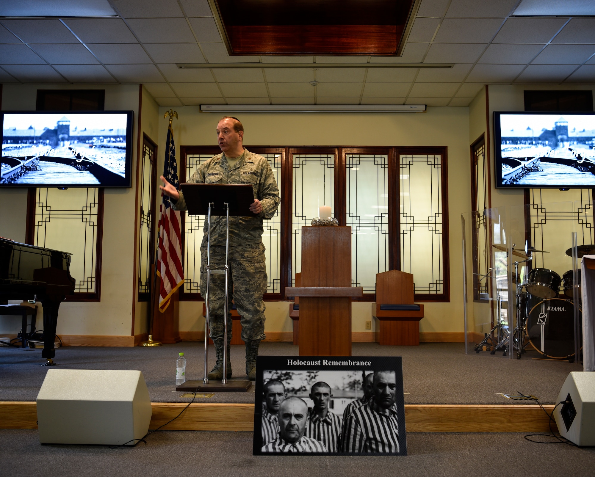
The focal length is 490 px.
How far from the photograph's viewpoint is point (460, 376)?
362cm

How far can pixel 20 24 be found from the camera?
4.76 metres

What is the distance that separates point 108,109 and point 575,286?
550cm

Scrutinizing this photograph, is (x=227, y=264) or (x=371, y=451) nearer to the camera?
(x=371, y=451)

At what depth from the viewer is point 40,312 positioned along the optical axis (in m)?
5.95

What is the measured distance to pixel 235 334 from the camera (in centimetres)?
605

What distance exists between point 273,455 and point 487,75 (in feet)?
17.1

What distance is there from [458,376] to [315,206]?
142 inches

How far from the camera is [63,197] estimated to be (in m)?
6.18

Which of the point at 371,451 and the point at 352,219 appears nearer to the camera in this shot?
the point at 371,451

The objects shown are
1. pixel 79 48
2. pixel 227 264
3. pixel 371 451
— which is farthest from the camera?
pixel 79 48

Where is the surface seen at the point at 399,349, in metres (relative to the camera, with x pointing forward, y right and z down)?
(5.61, 1.16, 1.26)

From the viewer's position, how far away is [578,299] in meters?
4.33

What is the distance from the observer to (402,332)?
609 cm

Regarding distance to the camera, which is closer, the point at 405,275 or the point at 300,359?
the point at 300,359

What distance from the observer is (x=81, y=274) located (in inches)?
239

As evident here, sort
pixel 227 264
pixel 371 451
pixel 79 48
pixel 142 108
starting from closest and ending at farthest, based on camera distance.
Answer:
pixel 371 451
pixel 227 264
pixel 79 48
pixel 142 108

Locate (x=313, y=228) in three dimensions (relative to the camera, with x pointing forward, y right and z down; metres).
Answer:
(3.42, 0.11, -0.07)

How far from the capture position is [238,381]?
302 cm

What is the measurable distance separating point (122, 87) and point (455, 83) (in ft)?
13.5

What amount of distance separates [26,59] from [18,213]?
5.99 ft

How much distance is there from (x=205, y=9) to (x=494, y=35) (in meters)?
2.83

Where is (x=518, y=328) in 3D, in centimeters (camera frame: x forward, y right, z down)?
(461, 206, 84)
